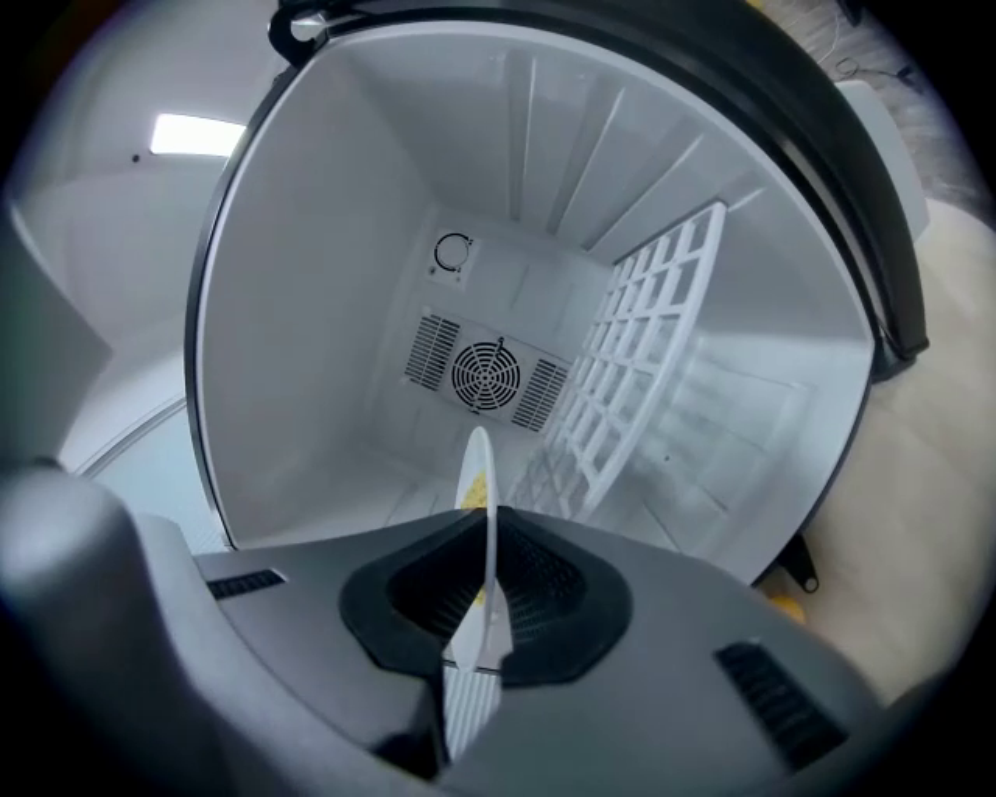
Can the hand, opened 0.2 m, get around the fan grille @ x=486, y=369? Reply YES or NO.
YES.

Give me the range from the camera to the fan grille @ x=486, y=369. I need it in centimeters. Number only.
27.3

